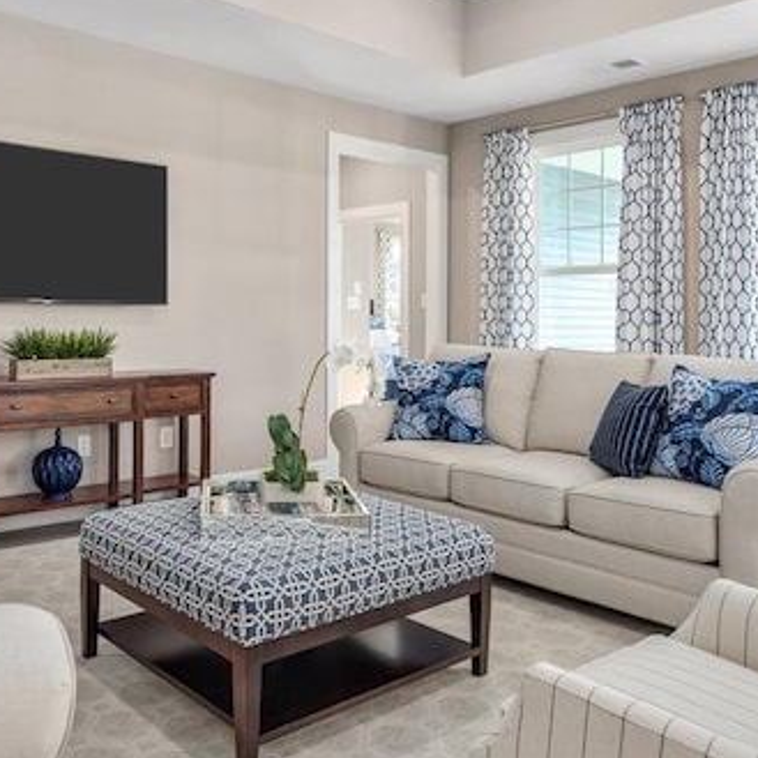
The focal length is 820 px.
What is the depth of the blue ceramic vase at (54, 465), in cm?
407.4
